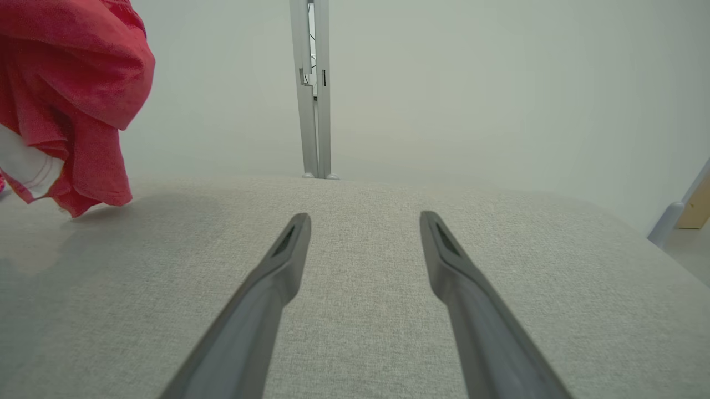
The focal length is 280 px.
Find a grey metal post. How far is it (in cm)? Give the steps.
Pixel: (308, 112)
Endpoints: (296, 90), (330, 88)
Apparent span = sqrt((330 - 296)^2 + (90 - 88)^2) = 34 px
True span ≈ 8.1 cm
Distance from the camera = focal length * true span / apparent span = 280 * 8.1 / 34 = 66.7 cm
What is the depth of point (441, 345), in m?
0.200
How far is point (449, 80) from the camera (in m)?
0.606
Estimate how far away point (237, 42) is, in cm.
60.7
